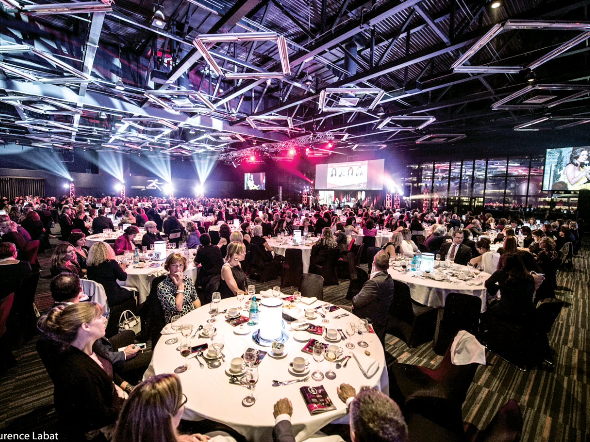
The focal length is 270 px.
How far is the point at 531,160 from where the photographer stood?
12.2 m

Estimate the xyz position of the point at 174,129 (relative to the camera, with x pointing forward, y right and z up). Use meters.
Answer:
(10.77, -4.89, 3.69)

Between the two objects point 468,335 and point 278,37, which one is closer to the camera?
point 468,335

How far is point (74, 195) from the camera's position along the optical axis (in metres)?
20.8

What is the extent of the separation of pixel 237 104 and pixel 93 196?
18309mm

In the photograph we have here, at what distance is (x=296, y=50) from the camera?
5.38 meters

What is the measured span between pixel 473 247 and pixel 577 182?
9059 mm

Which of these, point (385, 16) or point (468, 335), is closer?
point (468, 335)

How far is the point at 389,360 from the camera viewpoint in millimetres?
2844

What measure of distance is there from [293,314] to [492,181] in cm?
1455

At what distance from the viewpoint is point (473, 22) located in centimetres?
524

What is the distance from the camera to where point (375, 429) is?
46.1 inches

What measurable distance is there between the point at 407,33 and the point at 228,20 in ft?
10.7

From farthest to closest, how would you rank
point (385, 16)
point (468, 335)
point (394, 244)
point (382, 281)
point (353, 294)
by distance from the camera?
point (394, 244)
point (353, 294)
point (385, 16)
point (382, 281)
point (468, 335)

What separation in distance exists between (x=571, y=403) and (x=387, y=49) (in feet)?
19.5

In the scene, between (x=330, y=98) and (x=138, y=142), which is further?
(x=138, y=142)

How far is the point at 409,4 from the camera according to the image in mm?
3419

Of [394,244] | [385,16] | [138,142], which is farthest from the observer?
[138,142]

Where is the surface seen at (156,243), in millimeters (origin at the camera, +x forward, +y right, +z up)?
(4954, -2593, -427)

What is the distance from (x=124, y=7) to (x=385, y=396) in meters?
6.42

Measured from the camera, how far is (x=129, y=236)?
5.44 m

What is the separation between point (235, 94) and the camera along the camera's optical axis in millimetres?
6863

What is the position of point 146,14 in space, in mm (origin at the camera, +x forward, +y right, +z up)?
(4474, -2503, 3477)
